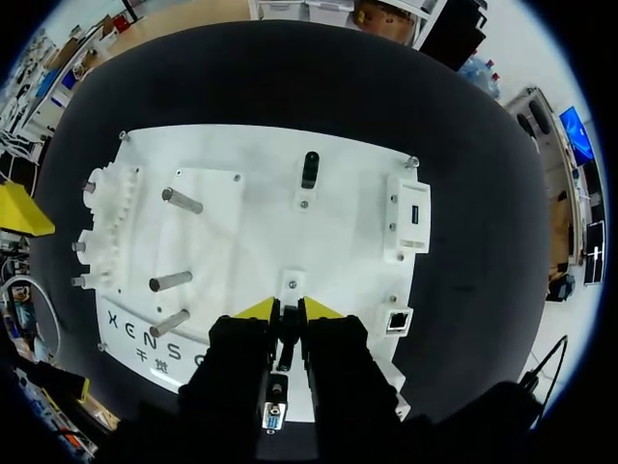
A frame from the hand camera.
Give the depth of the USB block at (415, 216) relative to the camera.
The depth is 12.2 cm.

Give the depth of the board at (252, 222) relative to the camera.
The depth is 13.9 cm.

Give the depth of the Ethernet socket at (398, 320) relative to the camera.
The depth is 11.8 cm.

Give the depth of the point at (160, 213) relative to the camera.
The depth is 13.7 cm.

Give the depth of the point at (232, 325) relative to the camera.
The depth is 7.4 cm.

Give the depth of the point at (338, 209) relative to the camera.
The depth is 14.2 cm.

